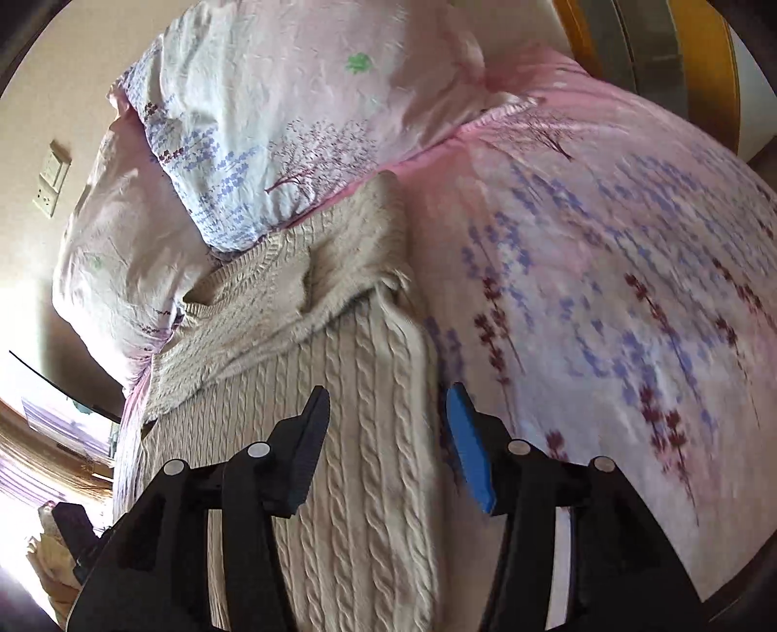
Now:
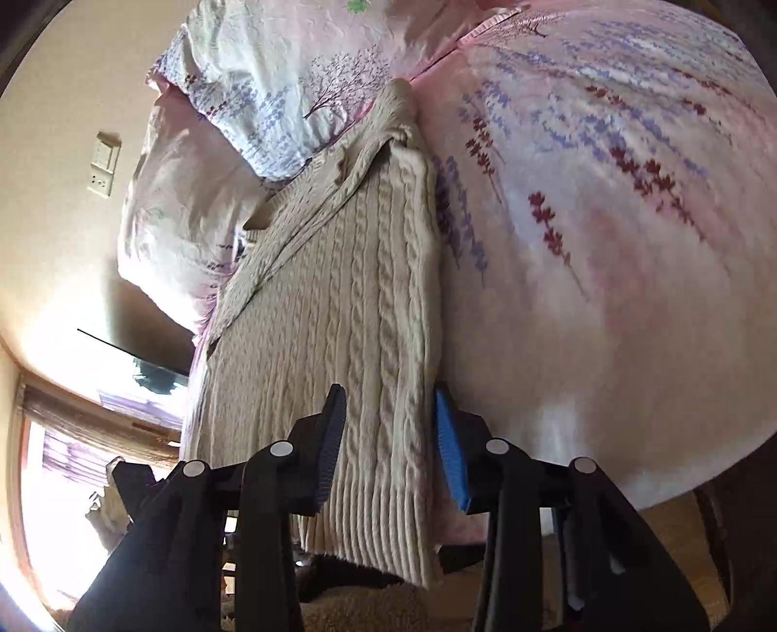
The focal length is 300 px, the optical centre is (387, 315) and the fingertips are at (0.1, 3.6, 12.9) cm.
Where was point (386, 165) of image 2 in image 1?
[366, 306]
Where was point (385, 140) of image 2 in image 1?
[371, 284]
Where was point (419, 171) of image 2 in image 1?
[417, 352]
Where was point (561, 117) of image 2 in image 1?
[597, 325]
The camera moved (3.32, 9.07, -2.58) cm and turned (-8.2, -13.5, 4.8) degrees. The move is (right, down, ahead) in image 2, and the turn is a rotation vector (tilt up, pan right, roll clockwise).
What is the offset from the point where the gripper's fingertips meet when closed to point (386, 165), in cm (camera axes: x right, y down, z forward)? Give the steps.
In image 1: (366, 306)
Lens distortion: too large to triangulate
Depth: about 22.9 cm
Right of the camera: about -0.1 cm
Down from the camera: about -12.6 cm
Offset = (right, down, depth) - fingertips = (-0.1, -12.6, 22.9) - (0.1, 3.6, 12.9) = (-0.2, -16.2, 10.0) cm
Between the fingers? no
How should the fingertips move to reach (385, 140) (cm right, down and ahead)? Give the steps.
In image 1: (371, 284)
Lens distortion: too large to triangulate
Depth: about 20.9 cm
Right of the camera: about -0.2 cm
Down from the camera: about -13.9 cm
Offset = (right, down, depth) - fingertips = (-0.2, -13.9, 20.9) - (0.1, 3.6, 12.9) = (-0.3, -17.5, 8.0) cm
Between the fingers? no
